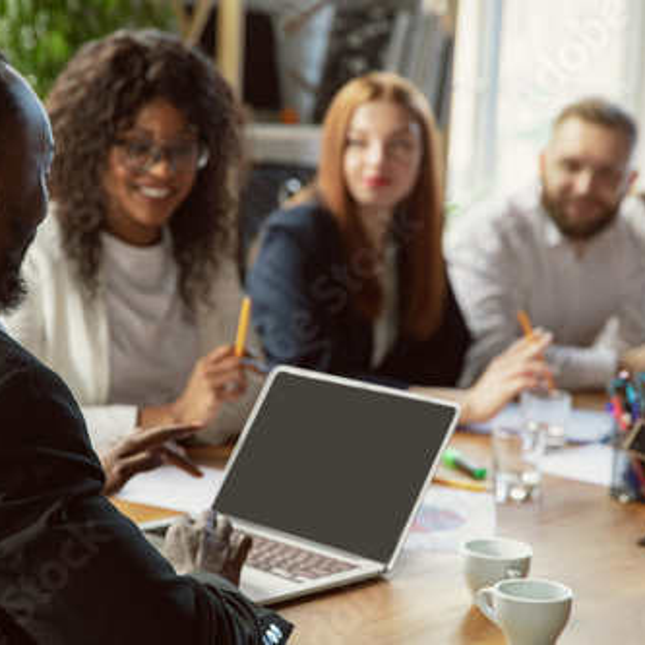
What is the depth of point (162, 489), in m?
1.729
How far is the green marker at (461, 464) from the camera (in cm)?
189.3
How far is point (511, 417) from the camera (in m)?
2.262
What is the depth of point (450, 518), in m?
1.648
